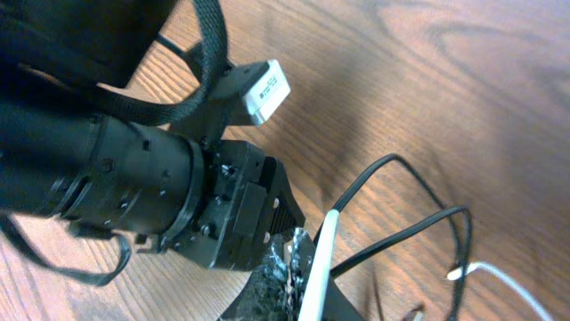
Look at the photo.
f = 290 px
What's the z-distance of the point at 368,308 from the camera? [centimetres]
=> Approximately 23.9 cm.
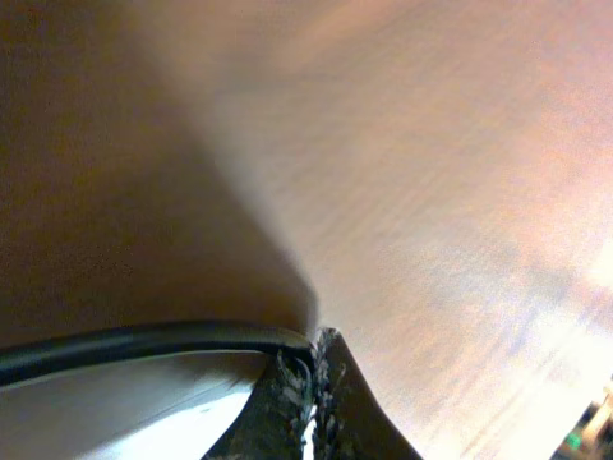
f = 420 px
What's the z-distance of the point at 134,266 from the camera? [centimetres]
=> Approximately 6.6 cm.
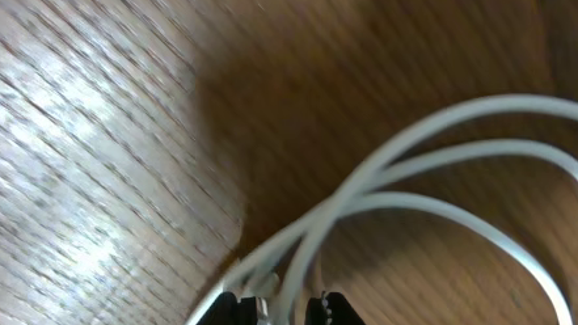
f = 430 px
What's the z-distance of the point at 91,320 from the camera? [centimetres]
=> Approximately 10.4 cm.
